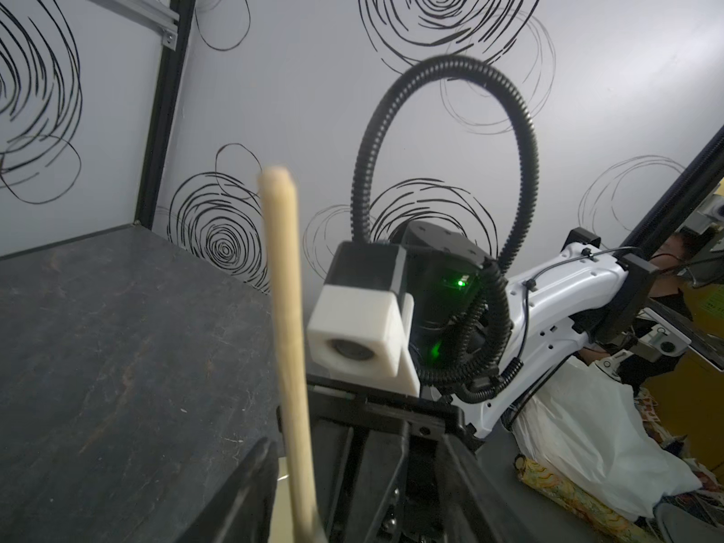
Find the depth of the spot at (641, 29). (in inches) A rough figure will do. 21
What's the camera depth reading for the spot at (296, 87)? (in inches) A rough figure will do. 25
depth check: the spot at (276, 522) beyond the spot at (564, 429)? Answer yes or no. No
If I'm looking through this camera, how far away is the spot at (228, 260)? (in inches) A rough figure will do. 30
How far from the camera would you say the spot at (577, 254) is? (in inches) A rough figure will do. 14
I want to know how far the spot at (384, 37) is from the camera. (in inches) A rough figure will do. 23
